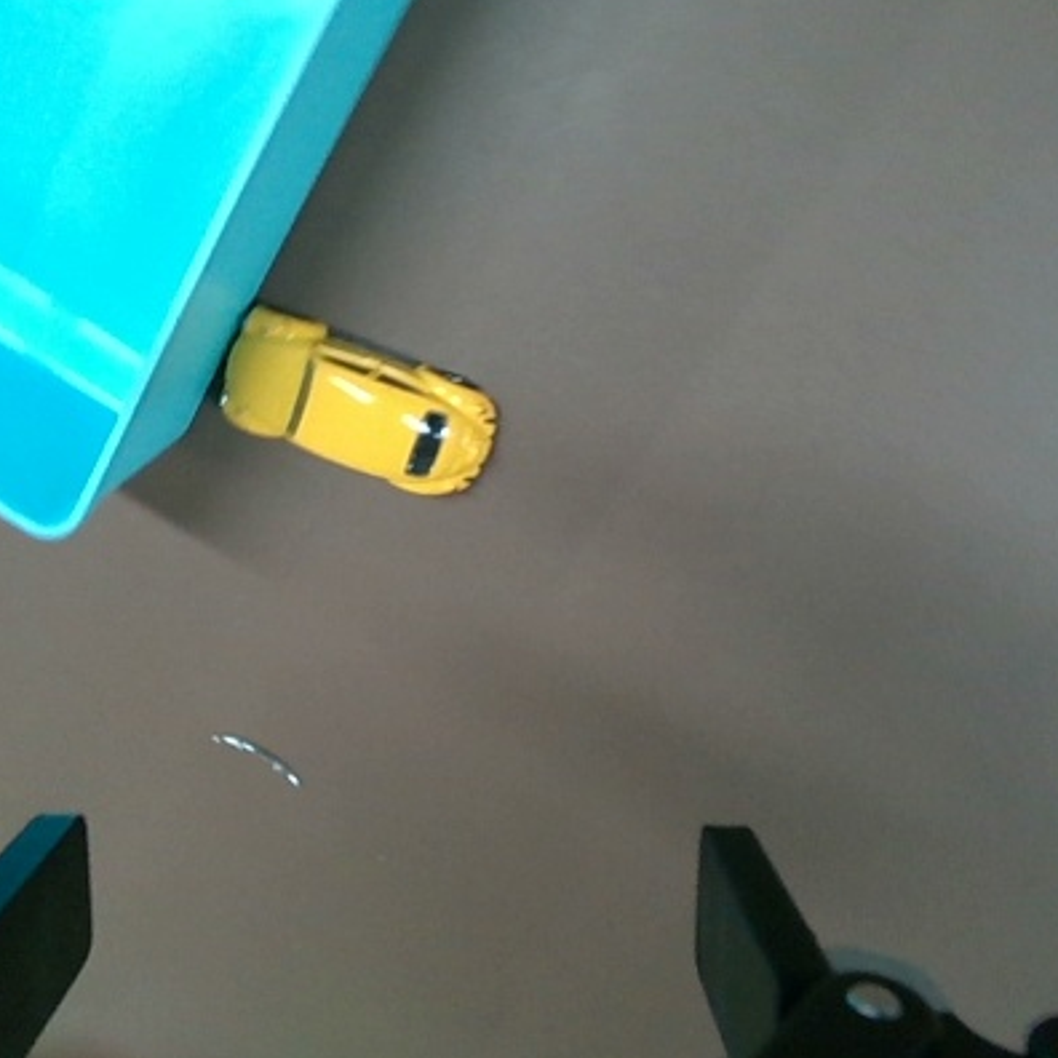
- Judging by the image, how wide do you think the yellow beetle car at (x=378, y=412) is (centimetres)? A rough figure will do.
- 5 cm.
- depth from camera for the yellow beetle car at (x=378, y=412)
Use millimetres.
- 394 mm.
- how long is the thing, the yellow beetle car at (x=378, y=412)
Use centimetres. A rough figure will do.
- 11 cm.
